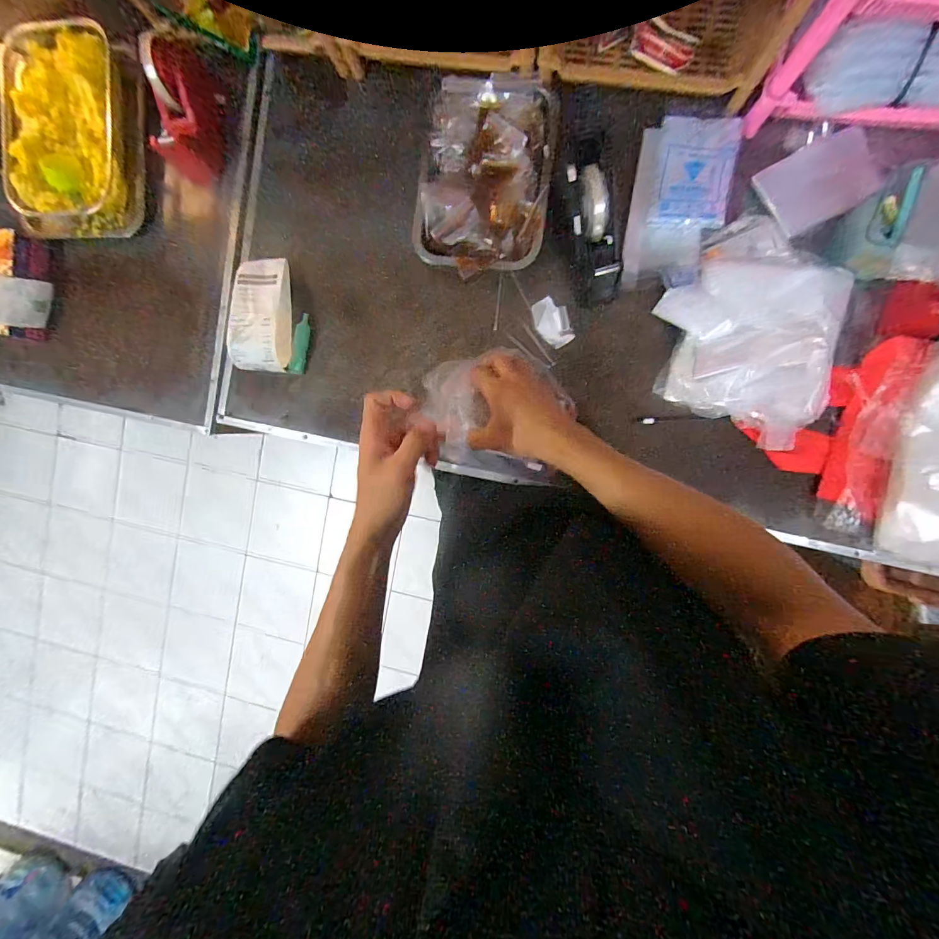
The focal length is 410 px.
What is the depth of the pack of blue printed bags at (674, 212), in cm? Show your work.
Edge pixels: (696, 117), (665, 279)
True span ≈ 23.8 cm
Apparent span = √((696 - 665)² + (279 - 117)²) = 165 px
Depth = focal length × true span / apparent span = 410 × 23.8 / 165 = 59.1 cm
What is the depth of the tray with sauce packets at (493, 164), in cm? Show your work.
Edge pixels: (493, 74), (467, 278)
True span ≈ 30.8 cm
Apparent span = √((493 - 467)² + (278 - 74)²) = 206 px
Depth = focal length × true span / apparent span = 410 × 30.8 / 206 = 61.3 cm
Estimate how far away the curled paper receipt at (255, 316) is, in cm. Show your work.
Edge pixels: (259, 259), (259, 372)
True span ≈ 18.4 cm
Apparent span = 372 - 259 = 113 px
Depth = focal length × true span / apparent span = 410 × 18.4 / 113 = 66.8 cm
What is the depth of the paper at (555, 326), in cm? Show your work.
Edge pixels: (543, 298), (560, 349)
True span ≈ 8.3 cm
Apparent span = √((560 - 543)² + (349 - 298)²) = 54 px
Depth = focal length × true span / apparent span = 410 × 8.3 / 54 = 63.0 cm
